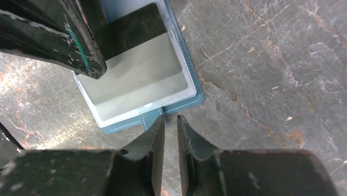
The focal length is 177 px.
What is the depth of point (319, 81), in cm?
14.5
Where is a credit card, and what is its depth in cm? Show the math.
Location: (135, 24)
Endpoints: (123, 16), (137, 45)
Size in pixels = √((137 − 123)² + (45 − 16)²) = 32 px
Real size ≈ 2.3 cm
Depth = focal length × real size / size in pixels = 177 × 2.3 / 32 = 12.7 cm
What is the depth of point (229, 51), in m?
0.145
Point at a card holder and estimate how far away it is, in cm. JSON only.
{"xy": [198, 97], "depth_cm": 15.8}
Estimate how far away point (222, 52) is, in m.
0.146
